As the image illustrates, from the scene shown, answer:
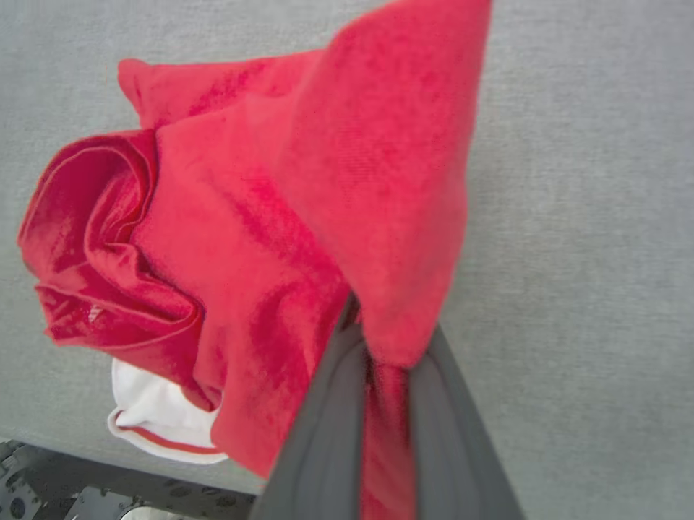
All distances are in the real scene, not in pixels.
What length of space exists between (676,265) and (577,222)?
4.3 centimetres

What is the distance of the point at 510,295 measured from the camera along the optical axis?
0.149 metres

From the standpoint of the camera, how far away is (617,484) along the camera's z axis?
13.1 cm

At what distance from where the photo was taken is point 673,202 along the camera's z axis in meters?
0.132

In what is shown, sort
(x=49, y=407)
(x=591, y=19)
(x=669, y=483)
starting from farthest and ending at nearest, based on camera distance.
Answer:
(x=49, y=407) > (x=591, y=19) > (x=669, y=483)

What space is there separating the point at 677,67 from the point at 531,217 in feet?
0.316

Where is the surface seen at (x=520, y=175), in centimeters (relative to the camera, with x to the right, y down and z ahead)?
(7.8, -3.8, 15.0)

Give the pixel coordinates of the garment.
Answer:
[248,238]

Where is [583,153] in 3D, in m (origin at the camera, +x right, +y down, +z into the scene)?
(0.104, -0.047, 0.144)

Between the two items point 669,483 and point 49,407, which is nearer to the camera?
point 669,483

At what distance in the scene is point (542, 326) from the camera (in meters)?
0.144

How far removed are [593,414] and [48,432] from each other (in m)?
0.305

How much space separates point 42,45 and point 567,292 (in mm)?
341

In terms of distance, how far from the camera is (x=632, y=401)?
0.131 metres

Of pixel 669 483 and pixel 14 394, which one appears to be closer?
pixel 669 483

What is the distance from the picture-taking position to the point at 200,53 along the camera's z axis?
7.76 inches

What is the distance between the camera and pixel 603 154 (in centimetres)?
14.1

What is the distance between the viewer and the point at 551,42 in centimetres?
15.2
